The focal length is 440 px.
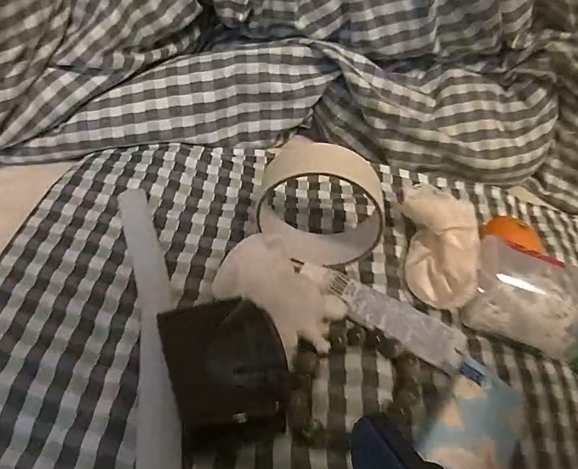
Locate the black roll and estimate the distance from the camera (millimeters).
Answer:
(223,365), 180 millimeters

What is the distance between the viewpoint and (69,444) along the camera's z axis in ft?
0.56

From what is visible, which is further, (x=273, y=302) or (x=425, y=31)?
(x=425, y=31)

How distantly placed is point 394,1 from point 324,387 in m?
0.32

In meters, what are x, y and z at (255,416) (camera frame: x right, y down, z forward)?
(-0.012, 0.077, 0.174)

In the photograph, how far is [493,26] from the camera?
0.33 m

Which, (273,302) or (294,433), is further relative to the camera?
(273,302)

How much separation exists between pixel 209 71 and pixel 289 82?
6.8cm

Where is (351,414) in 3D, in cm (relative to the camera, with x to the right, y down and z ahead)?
(3.5, 8.9, 20.9)

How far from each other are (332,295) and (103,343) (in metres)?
0.14

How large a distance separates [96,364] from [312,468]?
0.406ft

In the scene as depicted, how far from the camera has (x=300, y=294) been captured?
24.4cm

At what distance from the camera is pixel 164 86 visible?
0.34m

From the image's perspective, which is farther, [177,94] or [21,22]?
[177,94]

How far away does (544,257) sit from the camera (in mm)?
251

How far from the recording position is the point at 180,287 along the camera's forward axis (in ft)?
0.86

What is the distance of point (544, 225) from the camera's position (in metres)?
0.38

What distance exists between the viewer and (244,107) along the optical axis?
0.37m
